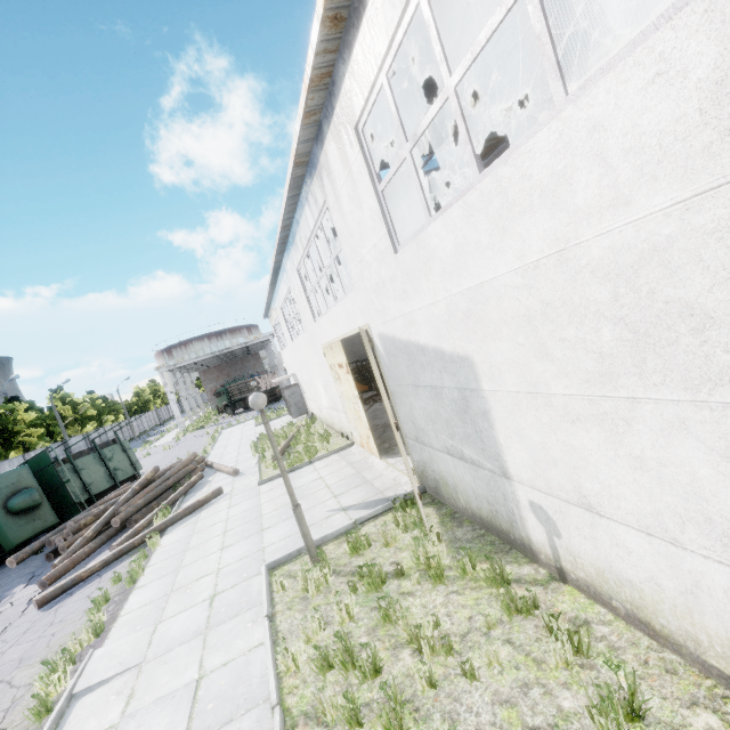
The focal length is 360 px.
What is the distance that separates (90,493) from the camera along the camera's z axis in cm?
1830

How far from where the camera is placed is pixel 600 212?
2.74 metres

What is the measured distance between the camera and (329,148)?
23.1 feet

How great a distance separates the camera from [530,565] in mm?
5152

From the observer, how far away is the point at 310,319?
1410cm

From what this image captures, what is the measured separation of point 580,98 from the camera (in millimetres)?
2611

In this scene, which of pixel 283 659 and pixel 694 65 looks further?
pixel 283 659

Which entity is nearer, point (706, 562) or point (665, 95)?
point (665, 95)

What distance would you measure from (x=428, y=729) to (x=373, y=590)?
85.0 inches

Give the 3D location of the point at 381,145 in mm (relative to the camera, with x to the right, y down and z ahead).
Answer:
(413, -5485, 9117)

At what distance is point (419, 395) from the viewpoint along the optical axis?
22.8 ft

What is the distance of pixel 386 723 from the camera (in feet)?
11.9

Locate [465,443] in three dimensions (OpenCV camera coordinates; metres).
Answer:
(1.63, 1.26, 5.88)

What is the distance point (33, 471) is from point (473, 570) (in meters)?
19.1

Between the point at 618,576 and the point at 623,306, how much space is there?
290cm

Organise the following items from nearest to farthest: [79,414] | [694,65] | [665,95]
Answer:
1. [694,65]
2. [665,95]
3. [79,414]

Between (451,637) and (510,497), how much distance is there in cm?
191

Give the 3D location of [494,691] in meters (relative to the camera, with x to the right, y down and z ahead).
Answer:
(1.30, 3.28, 3.67)

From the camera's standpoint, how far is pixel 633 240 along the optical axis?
2.59 metres

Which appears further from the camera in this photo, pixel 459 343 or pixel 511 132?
pixel 511 132

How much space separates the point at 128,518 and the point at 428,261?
14039 mm

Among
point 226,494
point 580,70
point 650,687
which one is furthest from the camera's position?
point 226,494

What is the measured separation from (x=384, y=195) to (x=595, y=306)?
155 inches
